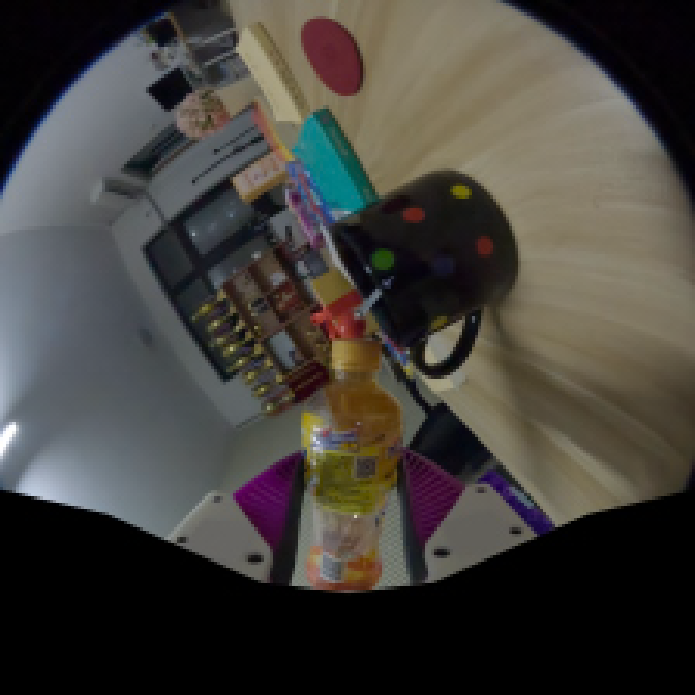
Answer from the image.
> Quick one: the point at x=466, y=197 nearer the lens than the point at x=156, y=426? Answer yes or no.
yes
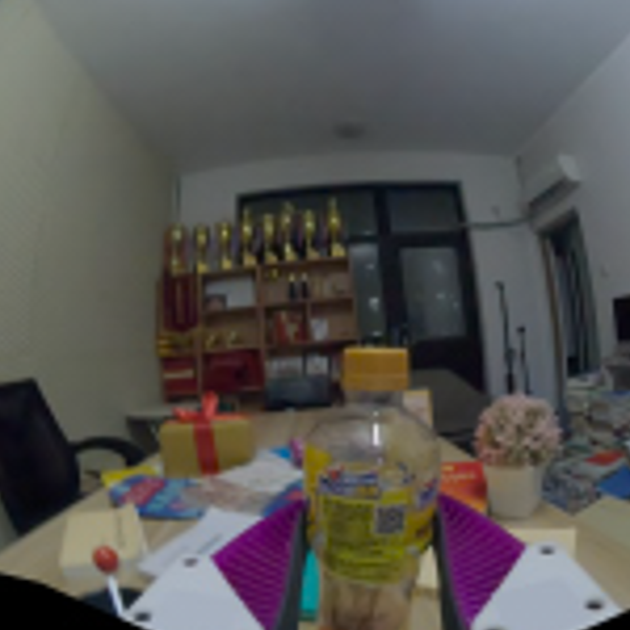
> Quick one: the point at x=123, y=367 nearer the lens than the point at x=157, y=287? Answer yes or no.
yes
